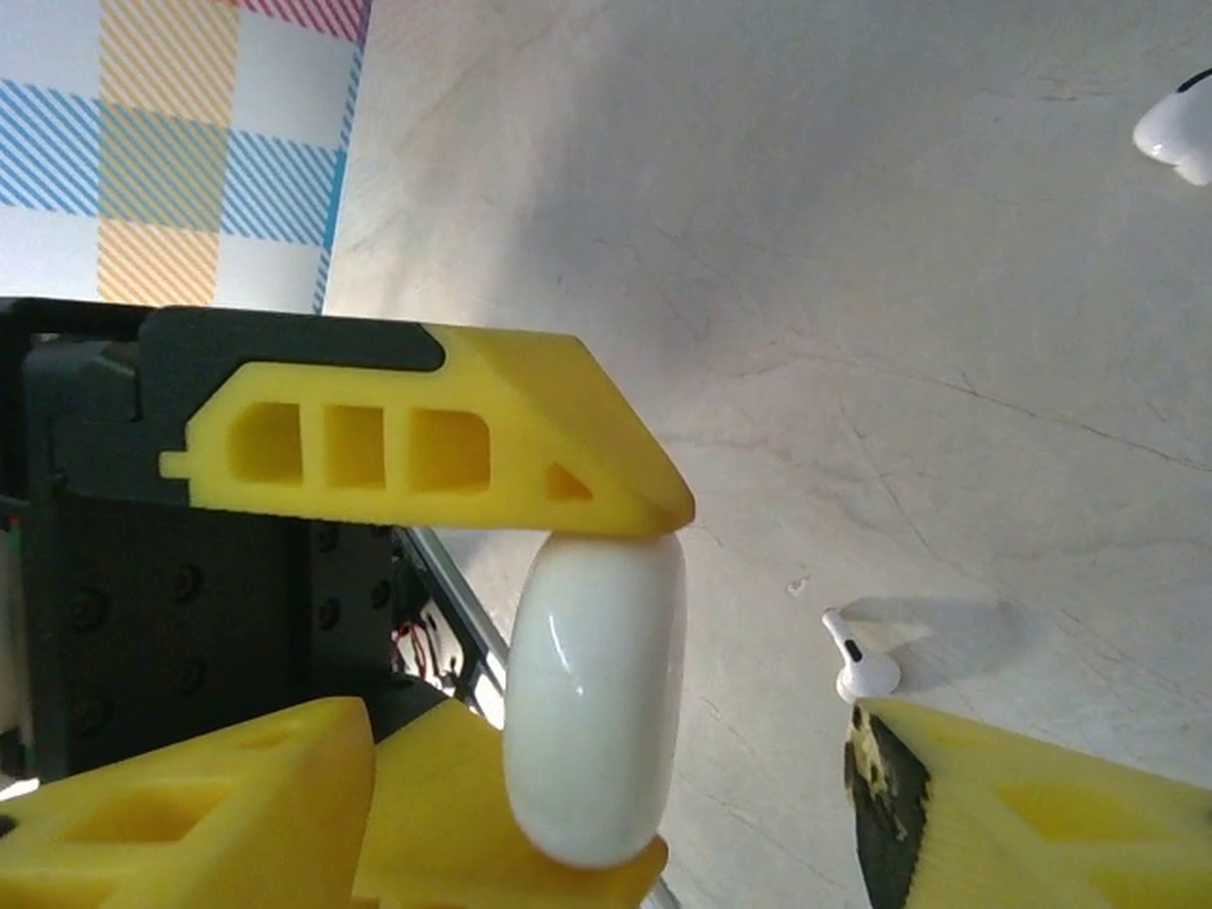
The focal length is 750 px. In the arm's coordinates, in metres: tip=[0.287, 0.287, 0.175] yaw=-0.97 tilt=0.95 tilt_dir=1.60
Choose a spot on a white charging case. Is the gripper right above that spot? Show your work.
White charging case: at (591, 699)
Going straight down, the gripper lands at: (609, 737)
Offset right in the image ≈ 0.005 m (measured in the arm's xy plane; from this camera angle, the point appears left of the landing spot)
Offset up in the image ≈ 0.007 m
Image right, in the arm's axes = (cos(yaw), sin(yaw)) = (cos(-0.97), sin(-0.97)) = (0.565, -0.825)
Image up, in the arm's axes = (-sin(yaw), cos(yaw)) = (0.825, 0.565)
Move = offset right × image right + offset up × image up = 0.005 × (0.565, -0.825) + 0.007 × (0.825, 0.565) = (0.009, 0.000) m
New position = tip + move = (0.287, 0.287) + (0.009, 0.000) = (0.296, 0.287) m
Length of the move = √(0.009² + 0.000²) = 0.009 m
Lined up (within 0.02 m)? 0.009 < 0.02, so yes
